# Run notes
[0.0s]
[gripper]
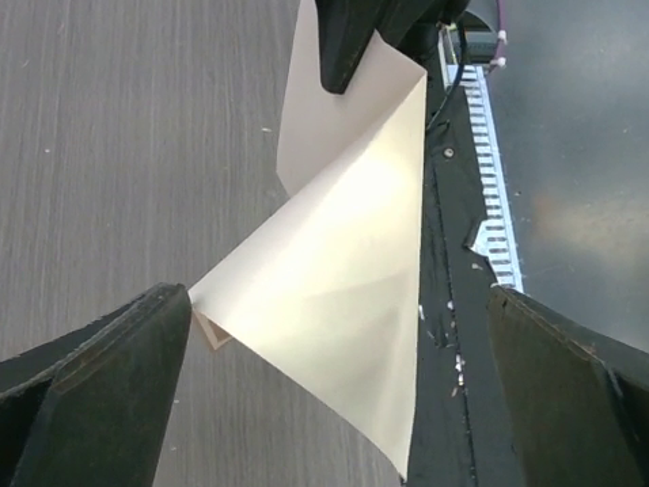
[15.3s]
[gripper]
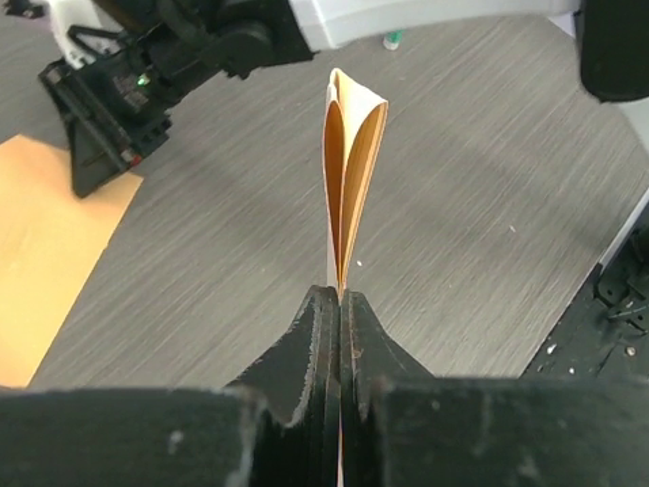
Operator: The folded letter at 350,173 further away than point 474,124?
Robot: No
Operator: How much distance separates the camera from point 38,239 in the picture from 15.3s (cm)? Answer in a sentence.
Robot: Seen from the camera, point 38,239 in the picture from 15.3s lies at a depth of 49.0 centimetres.
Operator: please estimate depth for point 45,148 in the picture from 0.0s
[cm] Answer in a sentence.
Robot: Seen from the camera, point 45,148 in the picture from 0.0s lies at a depth of 47.9 centimetres.
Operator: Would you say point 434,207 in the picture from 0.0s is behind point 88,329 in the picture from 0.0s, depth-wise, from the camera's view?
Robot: Yes
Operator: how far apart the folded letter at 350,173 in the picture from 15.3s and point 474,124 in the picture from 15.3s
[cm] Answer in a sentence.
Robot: The estimated distance from point 474,124 in the picture from 15.3s to the folded letter at 350,173 in the picture from 15.3s is 56.9 centimetres.
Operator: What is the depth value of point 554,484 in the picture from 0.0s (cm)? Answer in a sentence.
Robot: The camera sees point 554,484 in the picture from 0.0s at a depth of 10.3 centimetres.
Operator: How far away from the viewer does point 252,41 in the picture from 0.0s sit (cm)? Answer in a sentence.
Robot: Point 252,41 in the picture from 0.0s has a depth from the camera of 53.0 centimetres.
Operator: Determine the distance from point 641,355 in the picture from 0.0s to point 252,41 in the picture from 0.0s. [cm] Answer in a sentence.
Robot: The segment joining point 641,355 in the picture from 0.0s and point 252,41 in the picture from 0.0s has a length of 50.9 centimetres.
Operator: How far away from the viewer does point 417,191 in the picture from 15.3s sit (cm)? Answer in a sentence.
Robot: Along the camera's viewing axis, point 417,191 in the picture from 15.3s is 58.5 centimetres out.
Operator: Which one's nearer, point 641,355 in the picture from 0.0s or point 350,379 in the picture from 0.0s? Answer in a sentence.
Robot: Comparing point 641,355 in the picture from 0.0s and point 350,379 in the picture from 0.0s, the smaller distance from the camera belongs to point 641,355 in the picture from 0.0s.
